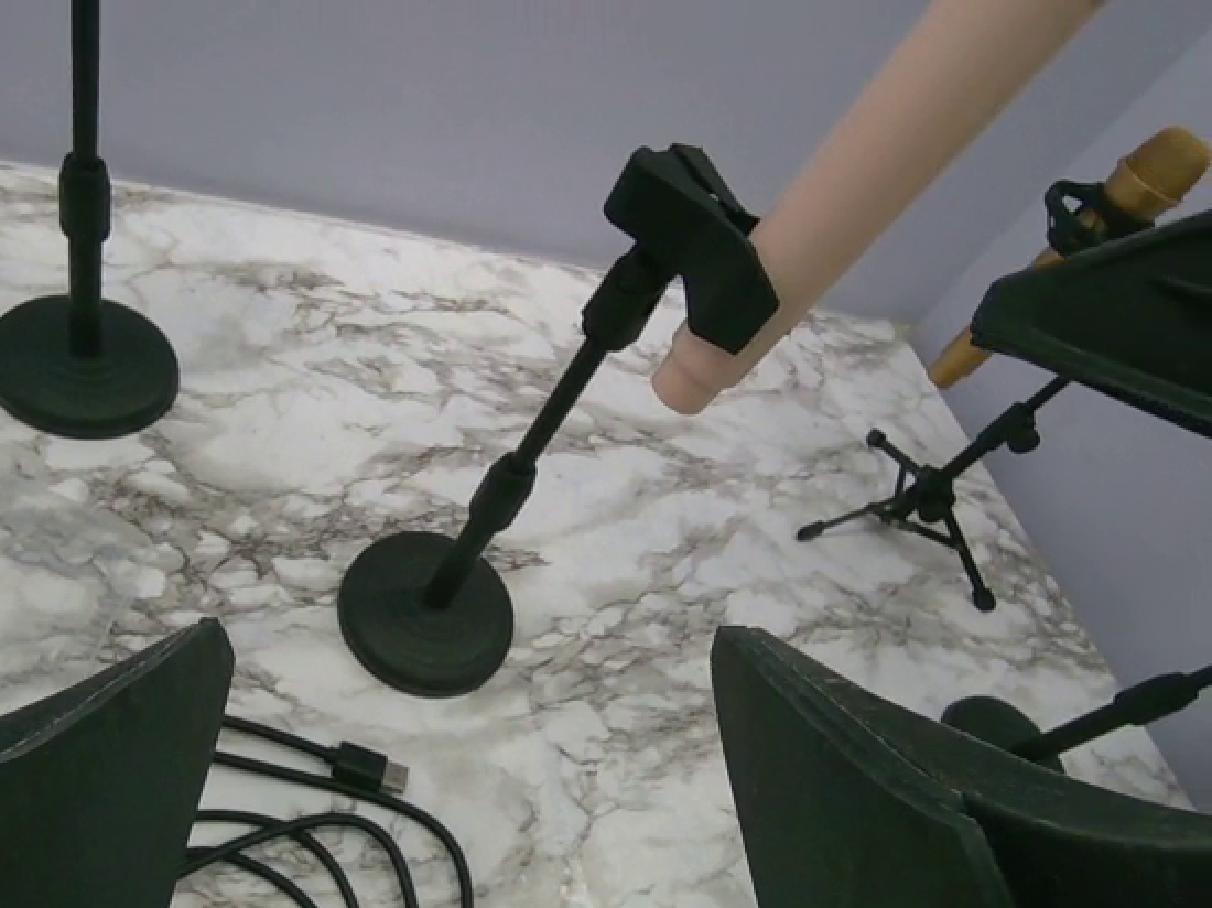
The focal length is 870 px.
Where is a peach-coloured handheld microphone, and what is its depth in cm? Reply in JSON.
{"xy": [970, 53], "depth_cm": 22.5}
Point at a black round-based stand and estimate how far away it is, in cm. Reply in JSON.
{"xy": [69, 391], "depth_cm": 50.7}
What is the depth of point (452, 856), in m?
0.45
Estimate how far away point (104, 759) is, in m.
0.10
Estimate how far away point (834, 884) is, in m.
0.10
